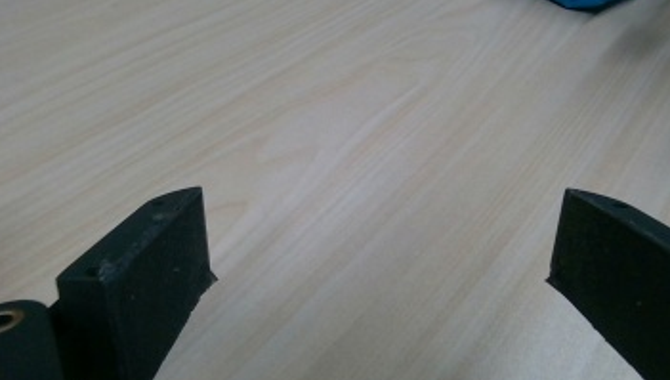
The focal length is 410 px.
Query: the depth at point (487, 281) (inches)? Round it. Format: JSON
Result: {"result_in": 6}
Query: the depth at point (367, 302) (inches)? Round it. Format: JSON
Result: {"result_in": 6}
Query: the depth at point (327, 180) (inches)? Round it. Format: JSON
Result: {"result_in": 7}
Query: the depth at point (669, 71) (inches)? Round it. Format: JSON
Result: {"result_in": 9}
